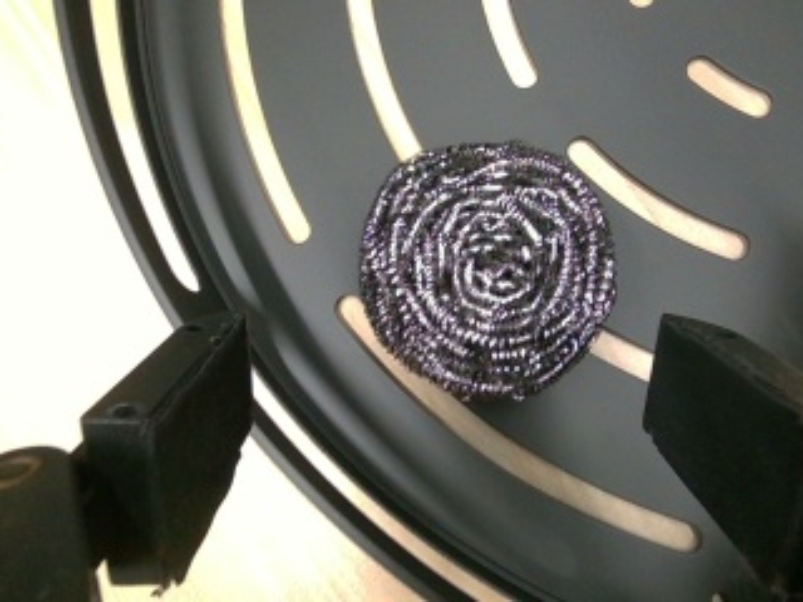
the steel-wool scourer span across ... 6 centimeters
